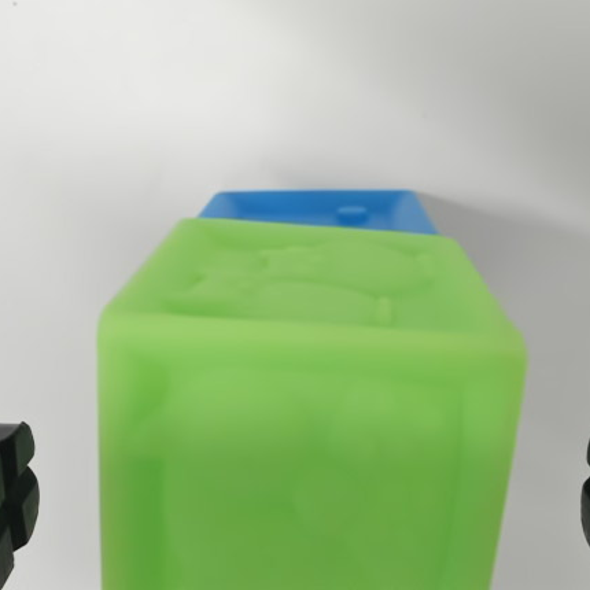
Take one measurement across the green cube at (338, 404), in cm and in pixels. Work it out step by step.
Actual size ≈ 5.4 cm
Opposite edges: (100, 404), (519, 404)
Apparent size = 519 − 100 = 419 px
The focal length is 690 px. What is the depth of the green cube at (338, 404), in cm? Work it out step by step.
Depth = focal length × actual size / apparent size = 690 × 5.4 / 419 = 8.9 cm
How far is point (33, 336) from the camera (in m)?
0.200
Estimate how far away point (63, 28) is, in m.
0.177
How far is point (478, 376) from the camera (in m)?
0.090
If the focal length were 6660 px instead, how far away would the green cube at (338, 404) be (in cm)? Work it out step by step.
Depth = focal length × actual size / apparent size = 6660 × 5.4 / 419 = 85.8 cm
